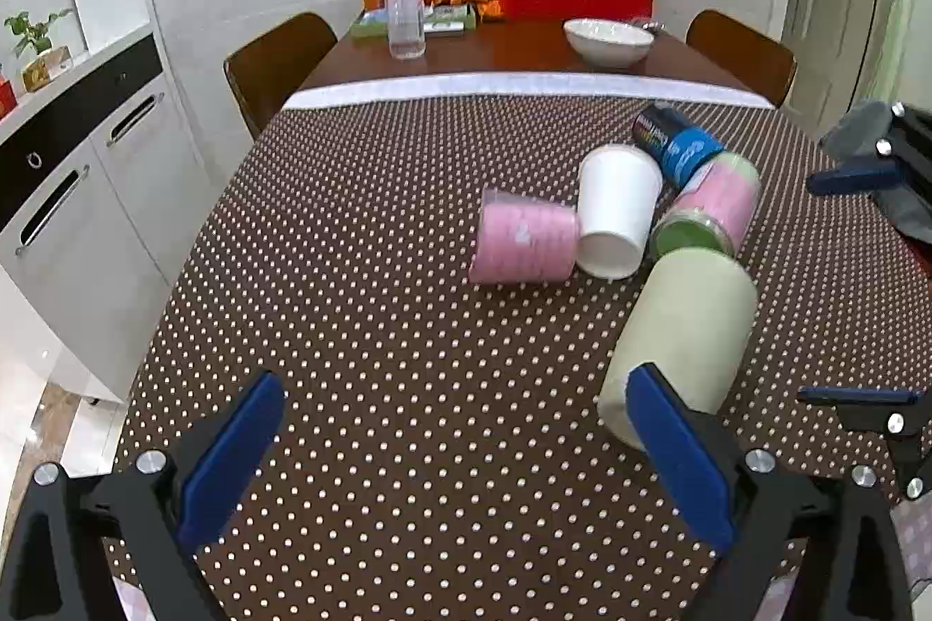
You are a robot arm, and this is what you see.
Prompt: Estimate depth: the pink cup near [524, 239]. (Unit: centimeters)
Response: Around 28.3 centimeters.

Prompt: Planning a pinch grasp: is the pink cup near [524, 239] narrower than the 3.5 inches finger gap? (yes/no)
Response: yes

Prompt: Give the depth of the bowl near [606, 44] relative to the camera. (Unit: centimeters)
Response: I'd estimate 63.1 centimeters.

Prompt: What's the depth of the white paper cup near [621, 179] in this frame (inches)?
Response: Estimated at 12.2 inches.

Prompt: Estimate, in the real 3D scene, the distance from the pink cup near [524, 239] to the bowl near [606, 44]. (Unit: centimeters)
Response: About 53.3 centimeters, straight-line.

